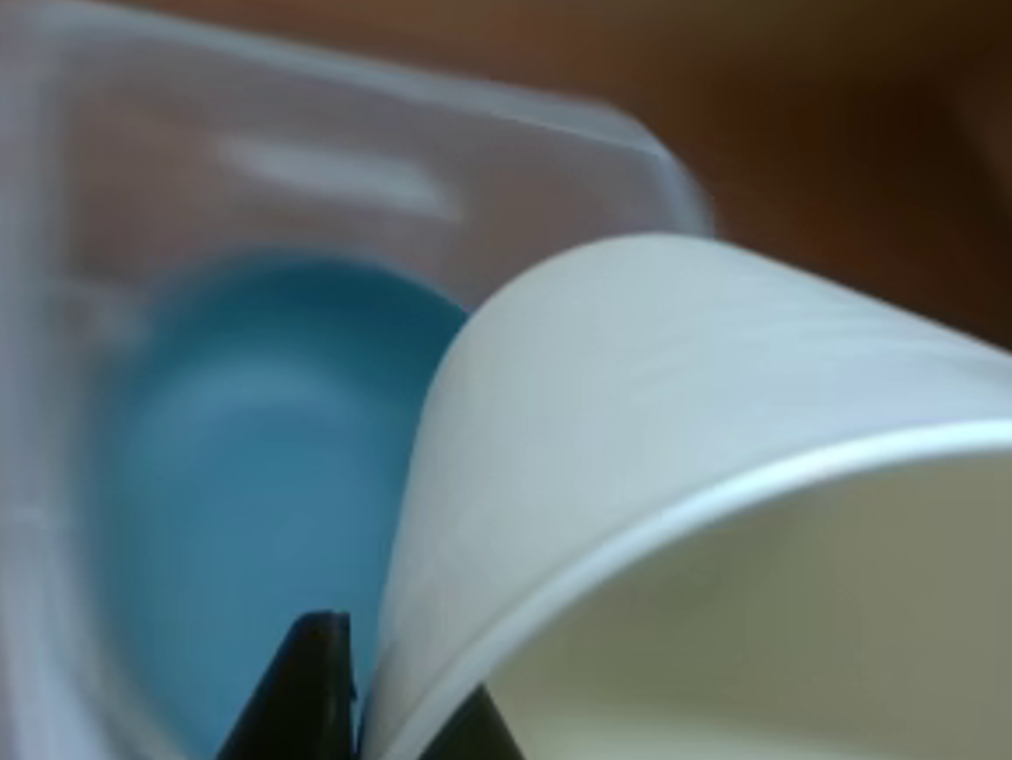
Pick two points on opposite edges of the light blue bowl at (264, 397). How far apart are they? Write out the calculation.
Physical span ≈ 16.4 cm
Opposite edges: (179, 744), (309, 257)
Apparent span = √((309 − 179)² + (744 − 257)²) = 504 px
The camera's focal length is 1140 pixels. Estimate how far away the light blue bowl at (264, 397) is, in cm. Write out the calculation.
Distance from the camera = focal length × physical span ÷ apparent span = 1140 × 16.4 ÷ 504 = 37.1 cm
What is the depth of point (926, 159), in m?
0.907
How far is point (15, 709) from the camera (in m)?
0.323
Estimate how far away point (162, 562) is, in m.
0.361
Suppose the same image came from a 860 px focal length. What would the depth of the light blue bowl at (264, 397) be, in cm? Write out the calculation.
Distance from the camera = focal length × physical span ÷ apparent span = 860 × 16.4 ÷ 504 = 28.0 cm
